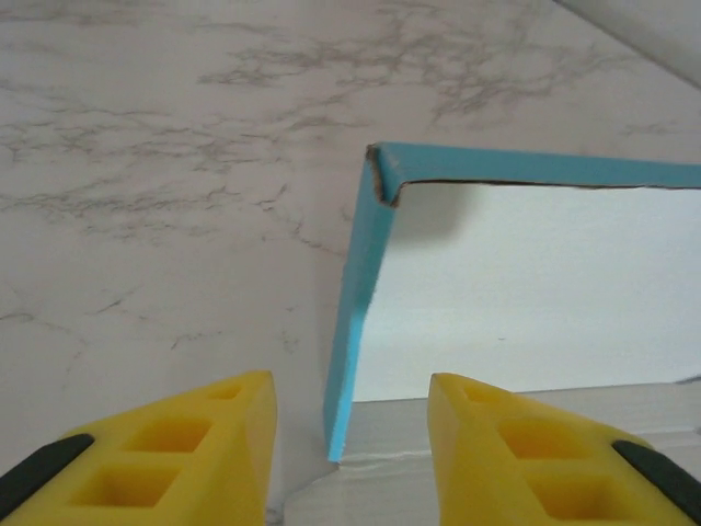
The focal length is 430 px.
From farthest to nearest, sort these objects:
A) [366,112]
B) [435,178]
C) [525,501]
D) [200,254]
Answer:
[366,112]
[200,254]
[435,178]
[525,501]

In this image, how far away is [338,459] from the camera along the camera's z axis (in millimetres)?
181

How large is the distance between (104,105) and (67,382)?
0.699ft

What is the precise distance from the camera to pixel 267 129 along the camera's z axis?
32.2cm

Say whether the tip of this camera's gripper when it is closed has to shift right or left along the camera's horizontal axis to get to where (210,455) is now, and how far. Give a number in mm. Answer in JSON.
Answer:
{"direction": "left", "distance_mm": 21}

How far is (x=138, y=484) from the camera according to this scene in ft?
0.196

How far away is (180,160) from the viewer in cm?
28.6

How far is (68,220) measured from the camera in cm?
24.1

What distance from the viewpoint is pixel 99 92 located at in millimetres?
317

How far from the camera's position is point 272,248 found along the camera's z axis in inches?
9.94

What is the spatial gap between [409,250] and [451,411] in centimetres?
6.3

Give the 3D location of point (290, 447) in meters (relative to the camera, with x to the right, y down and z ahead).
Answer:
(-0.025, 0.081, 0.185)

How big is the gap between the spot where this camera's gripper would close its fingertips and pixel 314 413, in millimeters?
110

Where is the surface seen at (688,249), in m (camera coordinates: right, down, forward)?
(0.117, -0.004, 0.146)

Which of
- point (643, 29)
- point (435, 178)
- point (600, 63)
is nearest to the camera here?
point (435, 178)

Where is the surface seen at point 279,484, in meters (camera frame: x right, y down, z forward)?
(-0.029, 0.092, 0.176)

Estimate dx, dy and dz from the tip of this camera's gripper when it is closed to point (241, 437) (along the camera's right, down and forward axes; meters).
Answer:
(-0.018, -0.001, -0.026)

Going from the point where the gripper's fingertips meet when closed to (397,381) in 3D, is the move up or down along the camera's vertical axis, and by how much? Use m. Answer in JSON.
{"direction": "down", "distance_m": 0.025}

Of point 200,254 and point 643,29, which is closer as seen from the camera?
point 200,254

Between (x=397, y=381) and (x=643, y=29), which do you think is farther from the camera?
(x=643, y=29)

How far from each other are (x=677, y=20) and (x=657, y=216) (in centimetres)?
61.4

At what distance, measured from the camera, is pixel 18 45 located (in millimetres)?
336

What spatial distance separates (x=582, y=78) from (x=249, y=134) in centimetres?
38.8

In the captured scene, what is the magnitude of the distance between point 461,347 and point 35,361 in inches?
7.40

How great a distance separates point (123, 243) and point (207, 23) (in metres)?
0.279

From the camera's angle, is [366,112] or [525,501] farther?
[366,112]

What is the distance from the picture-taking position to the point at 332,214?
278mm
